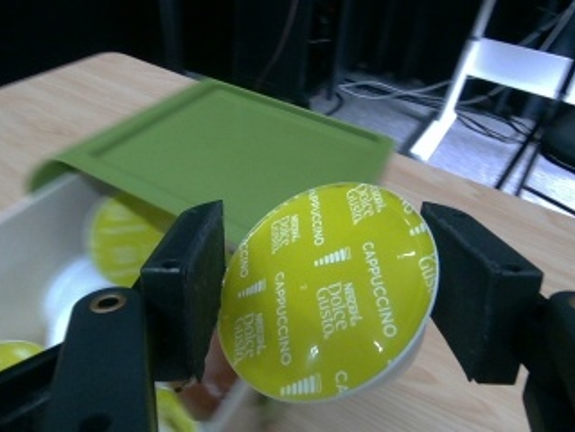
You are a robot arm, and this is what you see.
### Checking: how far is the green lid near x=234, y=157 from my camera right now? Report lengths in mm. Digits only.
207

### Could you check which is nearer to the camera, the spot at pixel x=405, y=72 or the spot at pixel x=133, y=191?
spot at pixel x=133, y=191

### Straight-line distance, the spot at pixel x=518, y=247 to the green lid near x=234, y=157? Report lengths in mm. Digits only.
289

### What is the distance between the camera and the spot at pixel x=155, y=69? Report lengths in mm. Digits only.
573

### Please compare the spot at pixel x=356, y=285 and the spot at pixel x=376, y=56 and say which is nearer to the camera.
spot at pixel x=356, y=285

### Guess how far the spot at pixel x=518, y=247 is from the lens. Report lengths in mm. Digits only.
358

